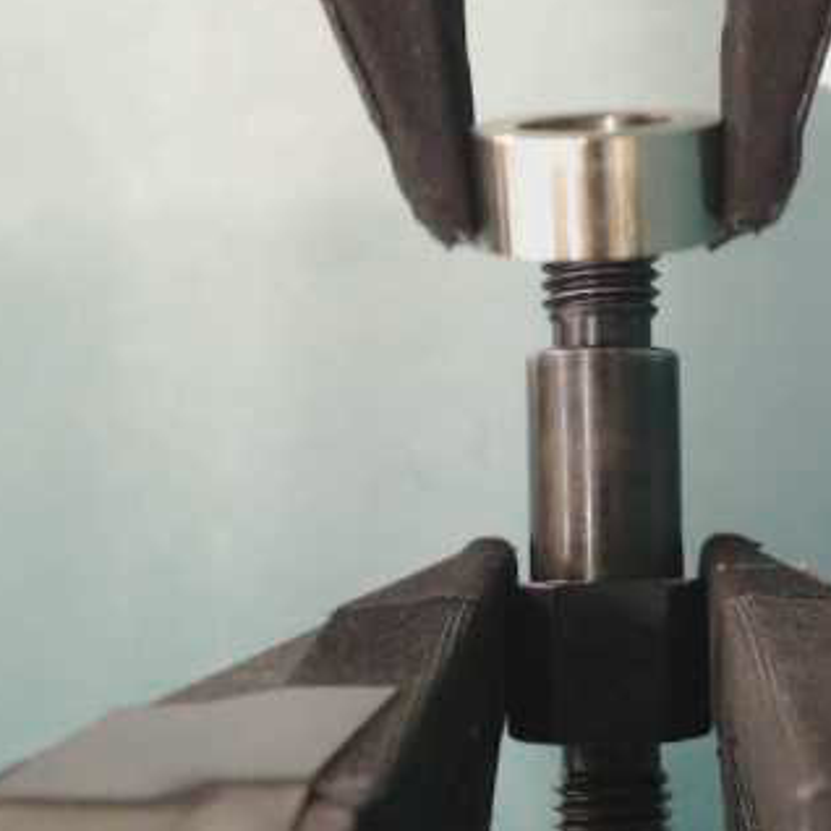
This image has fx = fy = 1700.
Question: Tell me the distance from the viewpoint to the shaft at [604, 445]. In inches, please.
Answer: 5.3in

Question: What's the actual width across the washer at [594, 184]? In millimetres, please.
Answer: 11mm

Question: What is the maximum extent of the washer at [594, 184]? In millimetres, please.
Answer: 18mm

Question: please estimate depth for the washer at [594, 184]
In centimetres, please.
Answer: 12.7cm

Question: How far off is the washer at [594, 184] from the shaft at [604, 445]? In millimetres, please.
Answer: 20mm

